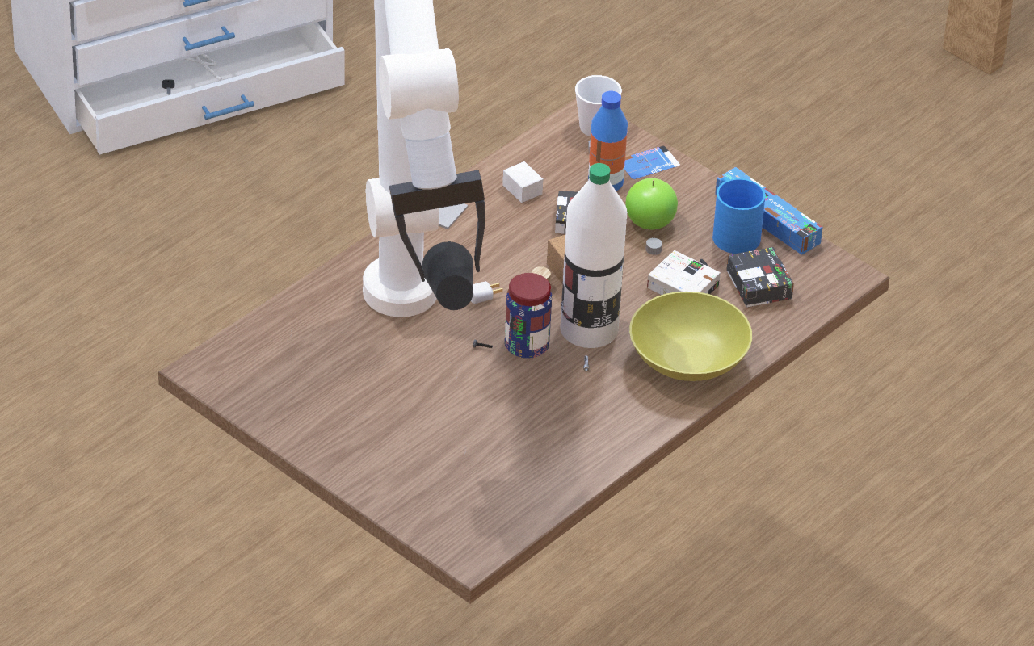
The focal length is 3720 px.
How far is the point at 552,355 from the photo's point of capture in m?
5.56

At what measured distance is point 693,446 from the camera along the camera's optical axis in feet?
22.25

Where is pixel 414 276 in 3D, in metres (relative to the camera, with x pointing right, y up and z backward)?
(-0.154, 0.070, -5.595)

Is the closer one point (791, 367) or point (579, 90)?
point (579, 90)

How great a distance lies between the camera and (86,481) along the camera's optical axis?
21.840 ft

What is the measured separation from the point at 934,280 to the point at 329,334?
190.9cm

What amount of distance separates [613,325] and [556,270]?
16.8cm

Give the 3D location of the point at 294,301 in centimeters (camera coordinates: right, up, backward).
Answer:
(-33.7, 3.2, -563.1)

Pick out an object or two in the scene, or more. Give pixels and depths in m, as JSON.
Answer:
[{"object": "cap", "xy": [653, 246], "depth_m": 5.735}, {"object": "mug", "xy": [738, 215], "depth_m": 5.697}]

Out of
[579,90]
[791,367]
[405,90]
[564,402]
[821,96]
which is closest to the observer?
[405,90]

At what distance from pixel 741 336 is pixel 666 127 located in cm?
194.8

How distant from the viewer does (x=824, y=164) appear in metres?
7.40

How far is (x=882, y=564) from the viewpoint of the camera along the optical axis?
6574 millimetres

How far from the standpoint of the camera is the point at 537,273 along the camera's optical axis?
222.68 inches

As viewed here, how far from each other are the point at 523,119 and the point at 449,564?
7.743 feet

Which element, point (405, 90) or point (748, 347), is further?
point (748, 347)

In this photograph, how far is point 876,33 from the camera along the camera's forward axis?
7.72 meters

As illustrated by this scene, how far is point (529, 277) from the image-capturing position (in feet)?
18.07
